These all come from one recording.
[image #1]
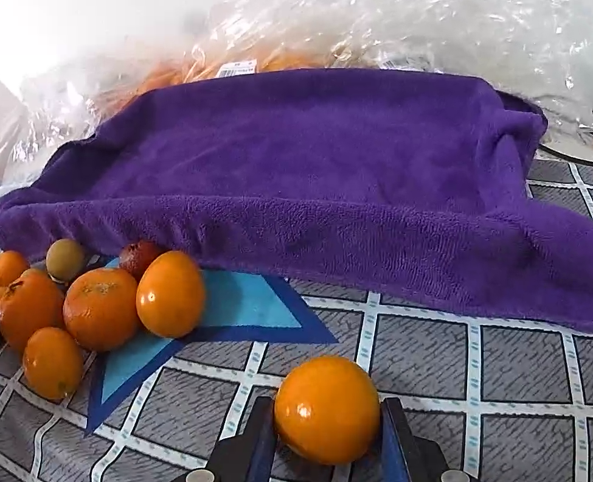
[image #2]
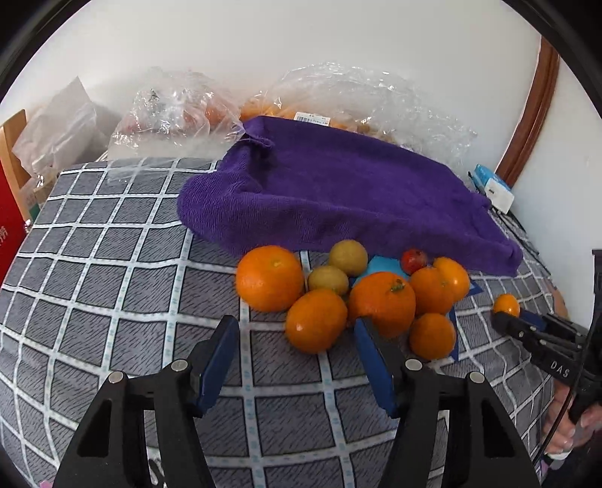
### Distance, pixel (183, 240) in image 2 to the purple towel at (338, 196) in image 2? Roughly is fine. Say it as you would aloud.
Fifteen centimetres

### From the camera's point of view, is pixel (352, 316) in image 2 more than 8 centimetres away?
Yes

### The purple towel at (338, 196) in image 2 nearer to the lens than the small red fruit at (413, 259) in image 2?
No

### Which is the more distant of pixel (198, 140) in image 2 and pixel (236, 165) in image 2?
Pixel (198, 140) in image 2

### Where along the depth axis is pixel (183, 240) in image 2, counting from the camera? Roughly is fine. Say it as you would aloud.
Fifteen centimetres

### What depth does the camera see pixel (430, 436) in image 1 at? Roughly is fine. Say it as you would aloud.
Ten centimetres

